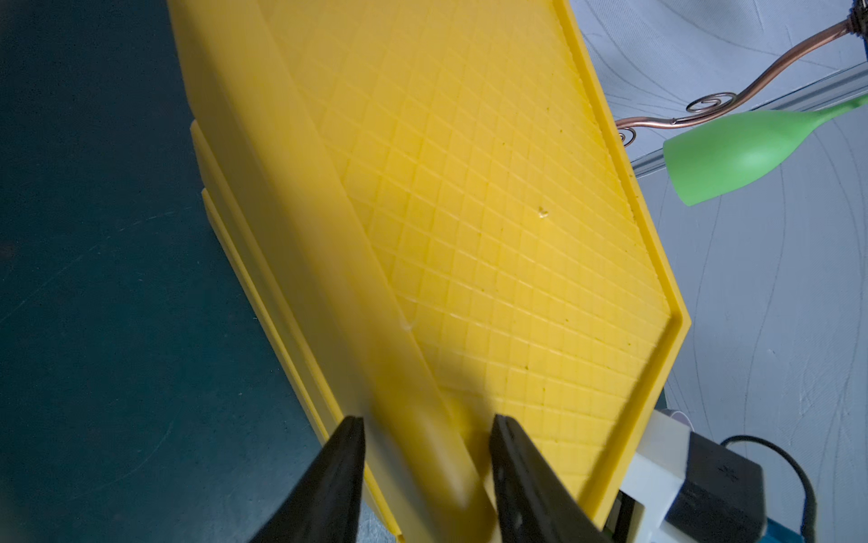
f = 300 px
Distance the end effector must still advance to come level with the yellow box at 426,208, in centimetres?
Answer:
2.7 centimetres
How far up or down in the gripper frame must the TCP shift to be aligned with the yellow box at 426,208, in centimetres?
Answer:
up by 6.0 centimetres
